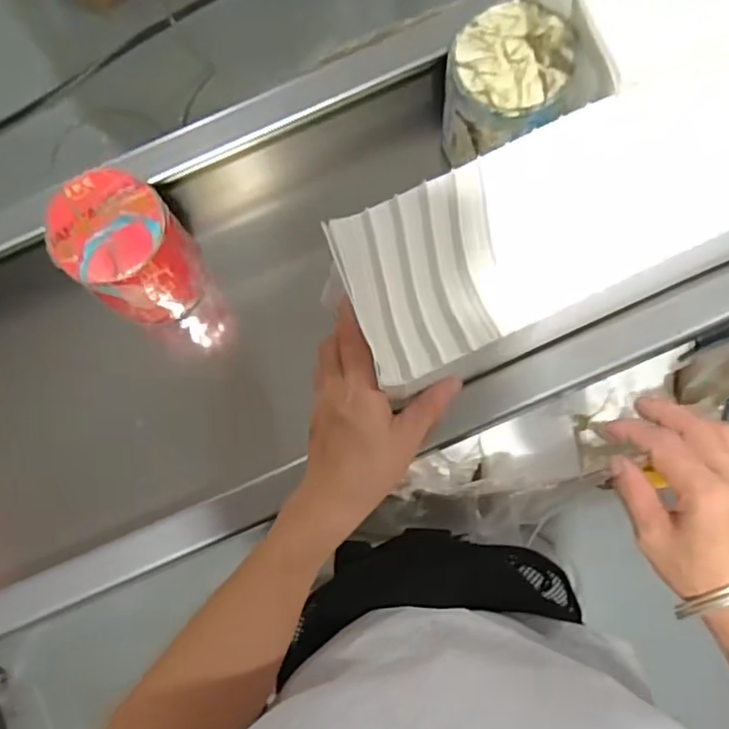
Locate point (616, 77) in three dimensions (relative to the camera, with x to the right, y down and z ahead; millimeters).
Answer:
(165, -177, 446)

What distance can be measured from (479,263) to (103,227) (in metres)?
0.264

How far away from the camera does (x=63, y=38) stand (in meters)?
1.756

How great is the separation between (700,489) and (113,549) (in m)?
0.408

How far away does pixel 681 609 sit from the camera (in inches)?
13.80

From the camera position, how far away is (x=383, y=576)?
0.479 meters

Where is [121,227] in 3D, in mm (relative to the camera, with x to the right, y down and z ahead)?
(-167, -85, 459)

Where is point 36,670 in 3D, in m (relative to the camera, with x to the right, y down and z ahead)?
(-0.751, 0.713, 1.326)

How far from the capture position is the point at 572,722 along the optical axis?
0.220 metres

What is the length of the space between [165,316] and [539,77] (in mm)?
328

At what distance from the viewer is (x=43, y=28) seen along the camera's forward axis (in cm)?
176.2

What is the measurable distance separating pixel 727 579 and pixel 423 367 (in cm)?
21.6

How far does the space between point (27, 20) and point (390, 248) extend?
175.6 cm

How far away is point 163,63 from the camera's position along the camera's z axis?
1.651 metres

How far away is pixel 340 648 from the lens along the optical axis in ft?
1.209

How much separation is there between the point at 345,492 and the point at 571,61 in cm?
33.4

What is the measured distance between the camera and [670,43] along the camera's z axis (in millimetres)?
441

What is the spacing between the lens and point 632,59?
1.458 feet
